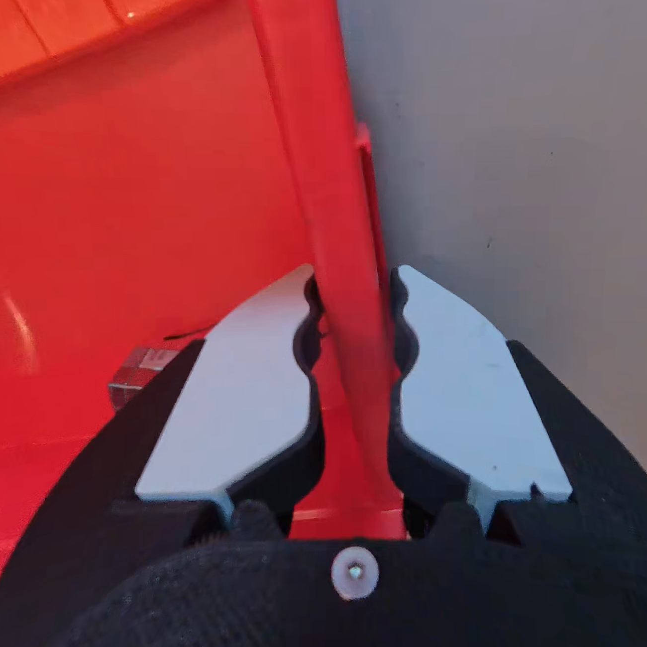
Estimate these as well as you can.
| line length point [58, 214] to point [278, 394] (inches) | 4.9 |
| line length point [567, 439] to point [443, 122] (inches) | 4.1 |
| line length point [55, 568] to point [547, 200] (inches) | 6.4 |
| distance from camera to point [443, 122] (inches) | 5.0 |
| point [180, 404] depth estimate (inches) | 3.2 |
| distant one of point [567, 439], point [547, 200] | point [547, 200] |
